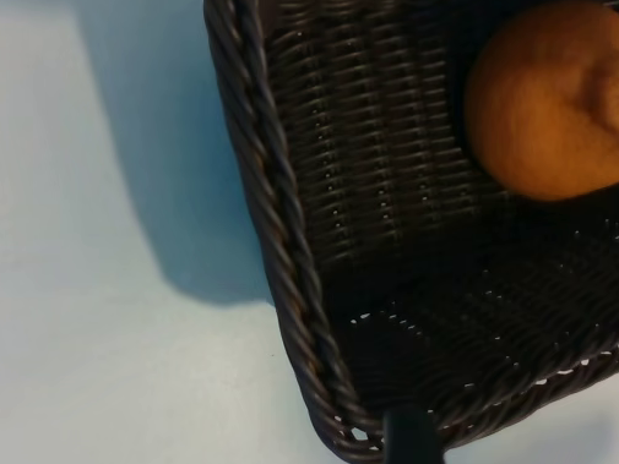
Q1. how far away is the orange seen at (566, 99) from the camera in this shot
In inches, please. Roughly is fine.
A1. about 11 in

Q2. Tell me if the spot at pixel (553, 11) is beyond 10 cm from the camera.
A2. yes

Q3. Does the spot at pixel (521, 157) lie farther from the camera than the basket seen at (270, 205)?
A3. yes

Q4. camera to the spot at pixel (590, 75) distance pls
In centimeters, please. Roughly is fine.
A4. about 27 cm

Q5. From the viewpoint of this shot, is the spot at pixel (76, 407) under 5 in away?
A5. no

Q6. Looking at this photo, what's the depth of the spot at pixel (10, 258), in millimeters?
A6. about 272 mm

